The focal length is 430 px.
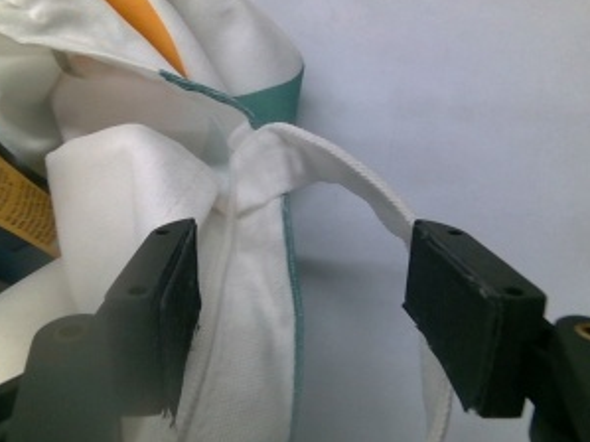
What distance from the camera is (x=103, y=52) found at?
0.525 ft

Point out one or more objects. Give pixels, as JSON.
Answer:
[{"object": "strap", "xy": [360, 174]}]

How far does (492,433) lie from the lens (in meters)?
0.160

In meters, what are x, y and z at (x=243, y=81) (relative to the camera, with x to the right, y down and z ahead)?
(-0.024, -0.065, 0.199)

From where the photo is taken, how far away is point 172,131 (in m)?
0.173

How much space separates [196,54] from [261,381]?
13.9cm

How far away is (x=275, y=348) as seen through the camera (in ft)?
0.373

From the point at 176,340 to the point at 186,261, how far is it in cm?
1.6

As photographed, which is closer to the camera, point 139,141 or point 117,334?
point 117,334

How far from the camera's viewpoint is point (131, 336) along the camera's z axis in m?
0.067

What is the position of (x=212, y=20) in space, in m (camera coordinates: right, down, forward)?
(-0.039, -0.095, 0.200)

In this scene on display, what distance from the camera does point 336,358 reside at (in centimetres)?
17.8

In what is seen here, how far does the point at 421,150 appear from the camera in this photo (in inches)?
8.59

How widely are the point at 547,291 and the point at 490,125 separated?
86 millimetres

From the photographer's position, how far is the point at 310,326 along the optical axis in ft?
0.608

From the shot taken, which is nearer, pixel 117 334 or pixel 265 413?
pixel 117 334

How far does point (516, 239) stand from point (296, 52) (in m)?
0.138

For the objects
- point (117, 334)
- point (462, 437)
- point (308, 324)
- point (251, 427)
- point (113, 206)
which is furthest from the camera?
point (308, 324)
